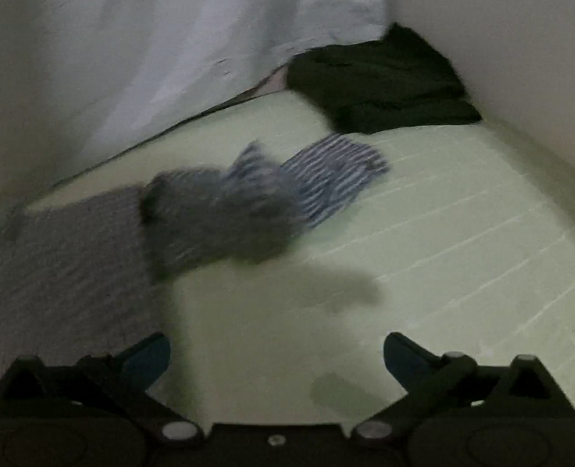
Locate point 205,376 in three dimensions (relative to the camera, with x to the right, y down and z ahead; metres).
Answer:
(-0.059, 0.104, 0.220)

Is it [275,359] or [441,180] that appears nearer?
[275,359]

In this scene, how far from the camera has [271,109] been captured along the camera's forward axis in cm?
52.0

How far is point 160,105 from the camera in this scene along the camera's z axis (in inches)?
18.66

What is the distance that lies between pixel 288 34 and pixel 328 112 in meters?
0.201

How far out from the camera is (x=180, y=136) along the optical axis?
50.9 centimetres

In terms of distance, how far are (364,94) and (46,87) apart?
46.5 centimetres

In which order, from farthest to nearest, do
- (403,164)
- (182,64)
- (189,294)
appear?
1. (182,64)
2. (403,164)
3. (189,294)

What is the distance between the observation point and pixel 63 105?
396 mm

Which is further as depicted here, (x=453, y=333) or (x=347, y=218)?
(x=347, y=218)

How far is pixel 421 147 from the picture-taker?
1.252 feet

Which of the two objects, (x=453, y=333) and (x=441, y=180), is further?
(x=441, y=180)

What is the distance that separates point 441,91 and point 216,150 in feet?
1.119

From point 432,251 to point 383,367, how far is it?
4.53 inches

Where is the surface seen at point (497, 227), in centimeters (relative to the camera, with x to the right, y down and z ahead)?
(20.2, -0.8, 27.3)

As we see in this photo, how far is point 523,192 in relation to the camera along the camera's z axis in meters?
0.300

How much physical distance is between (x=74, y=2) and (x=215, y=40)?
9.11 inches

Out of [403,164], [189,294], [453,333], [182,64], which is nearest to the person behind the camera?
[453,333]

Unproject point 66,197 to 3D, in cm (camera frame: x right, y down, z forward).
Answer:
(-36.3, -6.5, 45.6)

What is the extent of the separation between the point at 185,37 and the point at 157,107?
122 mm

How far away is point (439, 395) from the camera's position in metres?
0.067

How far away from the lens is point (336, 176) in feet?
1.071

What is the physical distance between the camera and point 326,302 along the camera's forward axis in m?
0.251
